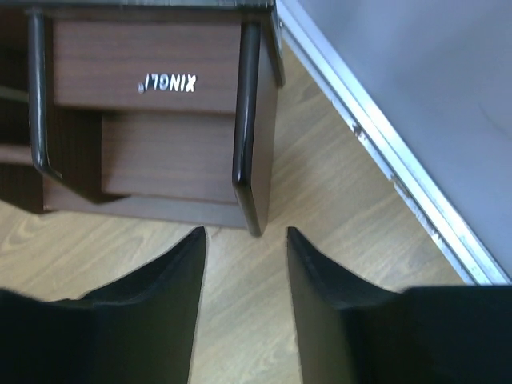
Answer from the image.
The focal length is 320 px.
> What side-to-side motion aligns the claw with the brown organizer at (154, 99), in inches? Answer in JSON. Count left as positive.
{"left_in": 1.7}
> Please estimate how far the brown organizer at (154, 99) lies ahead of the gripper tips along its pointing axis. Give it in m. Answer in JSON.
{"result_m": 0.050}
